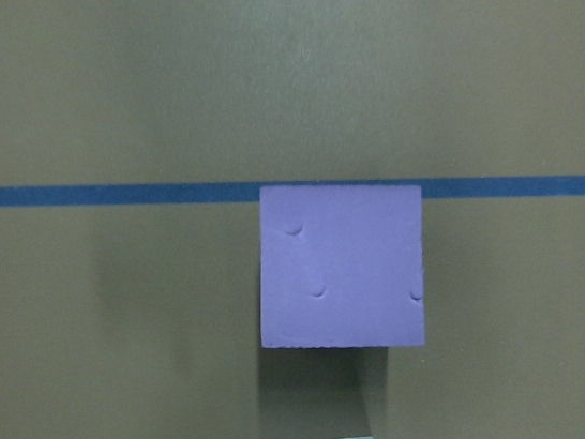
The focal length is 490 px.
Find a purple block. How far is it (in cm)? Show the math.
Location: (342, 245)
Edge pixels: (342, 185), (342, 346)
Size in pixels = 346 − 185 = 161 px
Actual size ≈ 6.1 cm
Distance from the camera = focal length × actual size ÷ size in pixels = 490 × 6.1 ÷ 161 = 18.6 cm
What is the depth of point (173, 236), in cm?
24.6
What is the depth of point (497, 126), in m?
0.249
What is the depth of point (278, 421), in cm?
24.2
